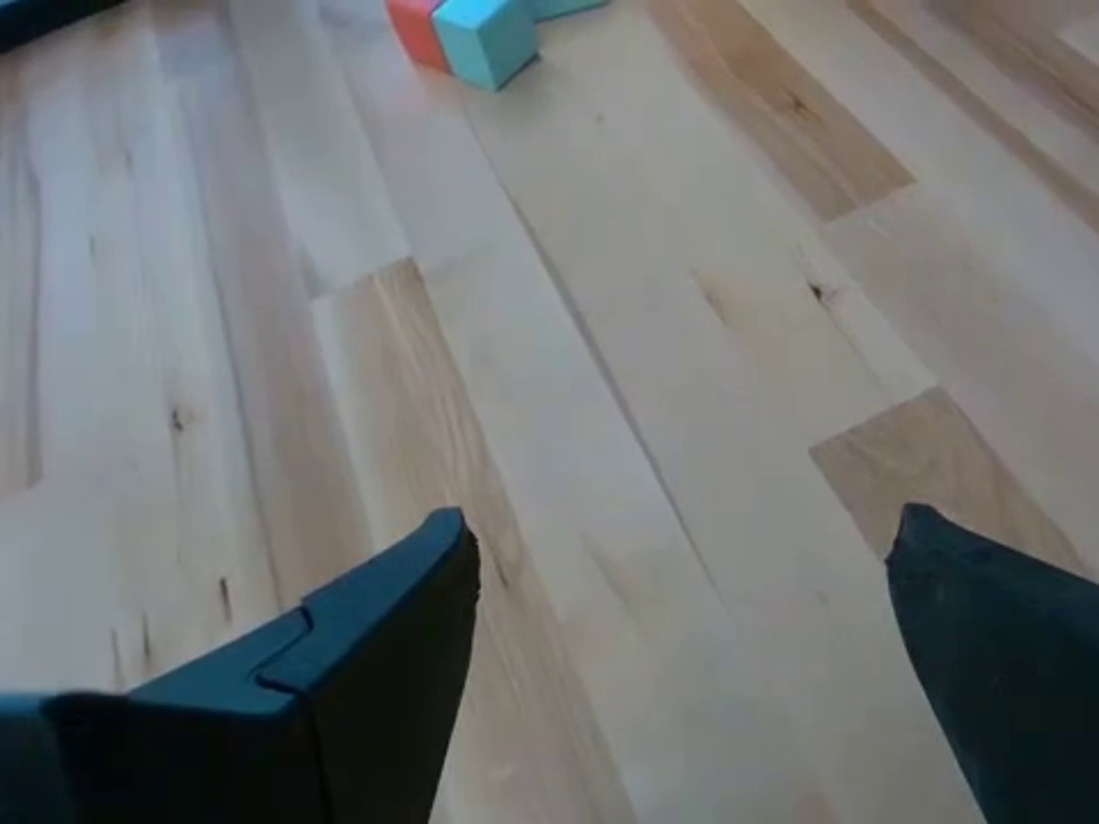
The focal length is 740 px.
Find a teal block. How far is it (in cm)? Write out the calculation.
Position in the image: (486, 46)
Opposite edges: (443, 44), (536, 44)
Span in pixels = 536 − 443 = 93 px
True span ≈ 4.2 cm
Distance from the camera = focal length × true span / span in pixels = 740 × 4.2 / 93 = 33.4 cm
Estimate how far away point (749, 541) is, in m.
0.211
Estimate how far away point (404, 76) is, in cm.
35.2
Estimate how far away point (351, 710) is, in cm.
6.6
